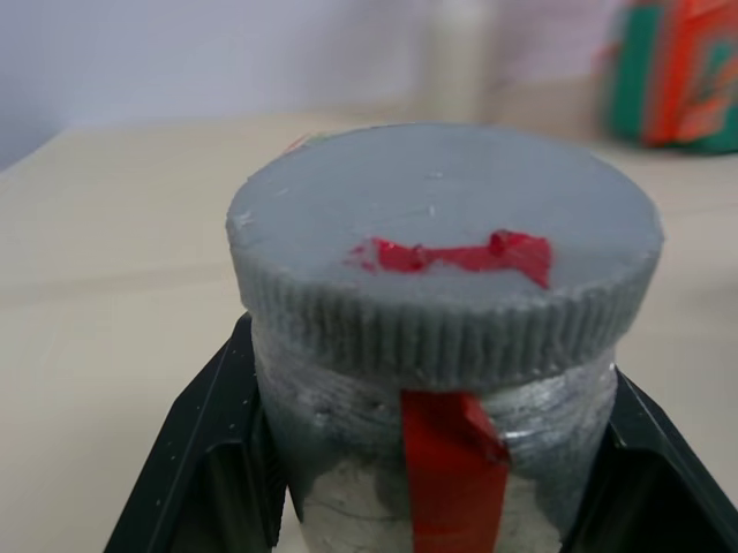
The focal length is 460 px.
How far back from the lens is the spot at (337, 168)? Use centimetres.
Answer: About 6.4 cm
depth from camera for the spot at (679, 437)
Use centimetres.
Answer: About 6.2 cm
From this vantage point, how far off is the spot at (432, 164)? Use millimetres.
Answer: About 65 mm
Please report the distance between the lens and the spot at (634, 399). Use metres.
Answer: About 0.066 m
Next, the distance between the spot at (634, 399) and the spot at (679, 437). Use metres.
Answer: About 0.007 m
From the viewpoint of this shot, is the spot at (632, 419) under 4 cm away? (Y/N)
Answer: N
